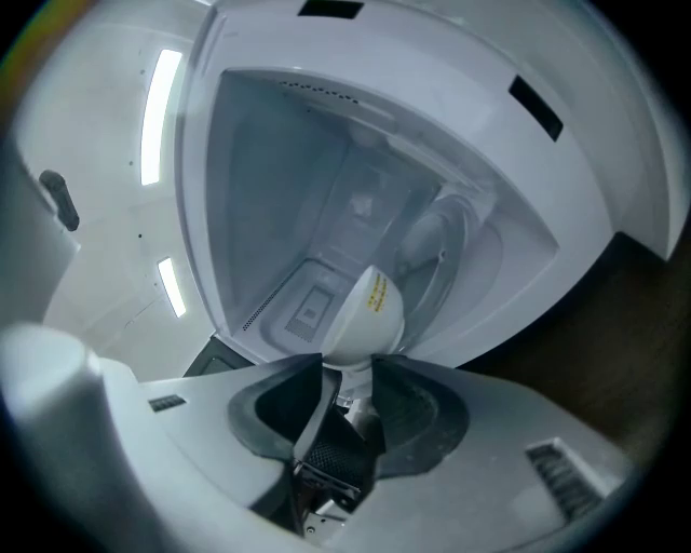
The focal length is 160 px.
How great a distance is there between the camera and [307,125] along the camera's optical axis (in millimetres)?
120

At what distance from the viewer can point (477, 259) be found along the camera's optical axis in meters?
0.092

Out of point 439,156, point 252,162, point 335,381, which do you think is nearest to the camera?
point 439,156

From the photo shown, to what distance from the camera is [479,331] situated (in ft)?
0.252

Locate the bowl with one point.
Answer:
(364, 314)

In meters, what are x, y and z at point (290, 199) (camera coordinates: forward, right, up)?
(0.187, -0.071, 0.095)

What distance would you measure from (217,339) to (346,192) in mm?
345

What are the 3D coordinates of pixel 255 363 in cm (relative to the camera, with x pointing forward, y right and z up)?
(20.2, -13.5, -12.9)

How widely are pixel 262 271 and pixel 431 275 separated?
0.211m

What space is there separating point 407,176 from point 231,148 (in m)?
0.280

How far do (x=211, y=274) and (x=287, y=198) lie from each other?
0.120m

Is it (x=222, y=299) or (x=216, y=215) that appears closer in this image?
(x=216, y=215)

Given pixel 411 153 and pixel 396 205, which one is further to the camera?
pixel 396 205

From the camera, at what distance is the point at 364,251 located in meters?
0.379

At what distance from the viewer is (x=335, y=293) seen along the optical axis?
1.273 ft

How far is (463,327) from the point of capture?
83mm

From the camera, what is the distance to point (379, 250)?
1.195ft

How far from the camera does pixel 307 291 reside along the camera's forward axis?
0.358m
